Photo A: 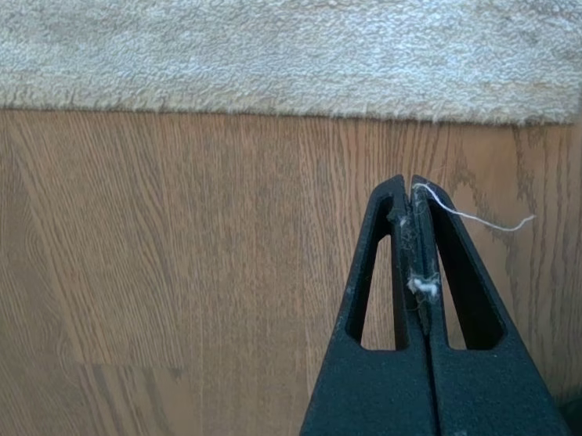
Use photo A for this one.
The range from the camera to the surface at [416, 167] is 434 mm.
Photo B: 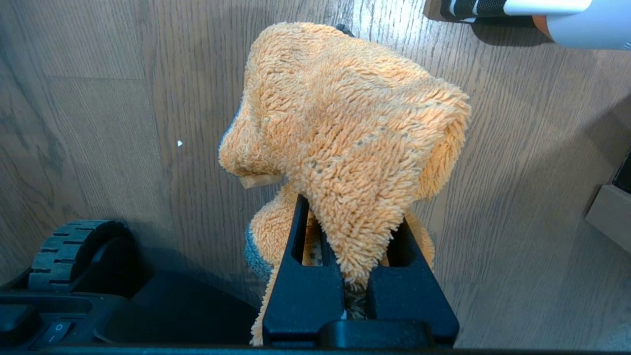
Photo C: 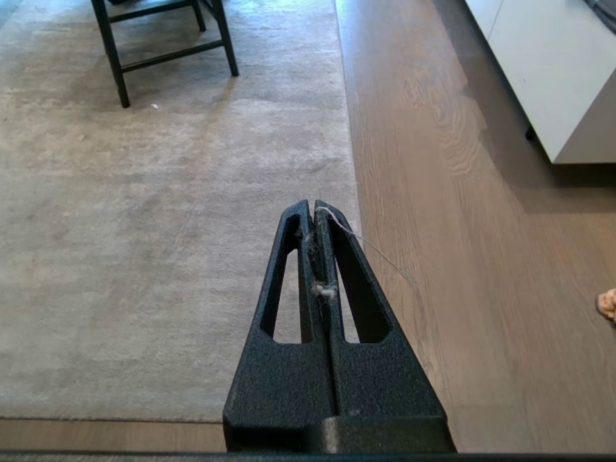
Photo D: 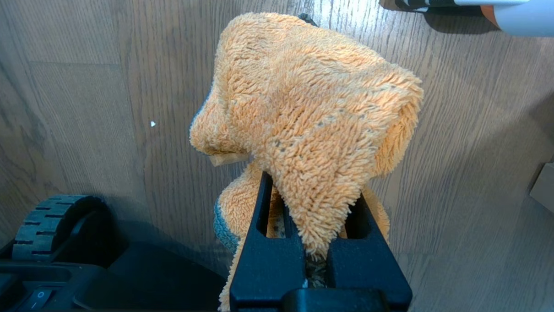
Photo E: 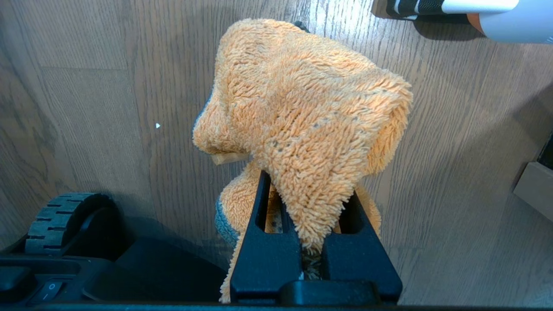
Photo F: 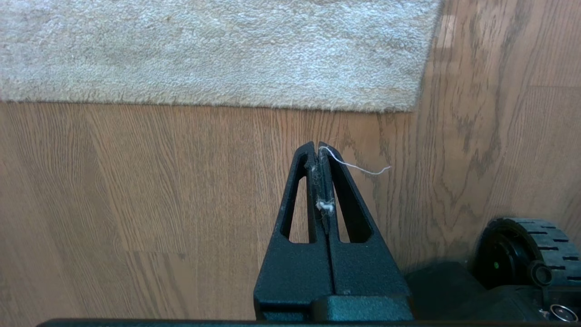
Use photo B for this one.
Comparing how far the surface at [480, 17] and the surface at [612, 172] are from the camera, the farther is the surface at [612, 172].
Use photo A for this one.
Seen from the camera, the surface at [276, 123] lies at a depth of 438 mm.
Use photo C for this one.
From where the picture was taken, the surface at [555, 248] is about 1051 mm away.
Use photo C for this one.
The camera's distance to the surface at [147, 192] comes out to 1135 mm.
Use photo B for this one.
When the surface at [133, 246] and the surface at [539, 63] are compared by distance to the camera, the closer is the surface at [539, 63].
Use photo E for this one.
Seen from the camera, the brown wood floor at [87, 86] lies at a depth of 403 mm.
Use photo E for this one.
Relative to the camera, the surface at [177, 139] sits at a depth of 434 mm.
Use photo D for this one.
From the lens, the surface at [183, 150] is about 442 mm away.
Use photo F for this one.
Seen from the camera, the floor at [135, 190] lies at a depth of 499 mm.
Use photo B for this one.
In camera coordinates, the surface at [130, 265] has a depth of 481 mm.
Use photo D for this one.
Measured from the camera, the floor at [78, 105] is 417 mm away.
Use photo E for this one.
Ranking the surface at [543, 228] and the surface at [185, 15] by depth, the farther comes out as the surface at [543, 228].
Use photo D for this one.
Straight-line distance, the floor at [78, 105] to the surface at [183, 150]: 160 mm.
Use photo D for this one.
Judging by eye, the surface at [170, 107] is 415 mm from the camera.
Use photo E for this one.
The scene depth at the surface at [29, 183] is 478 mm.
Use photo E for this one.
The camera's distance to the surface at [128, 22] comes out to 366 mm.
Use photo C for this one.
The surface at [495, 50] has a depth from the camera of 1390 mm.
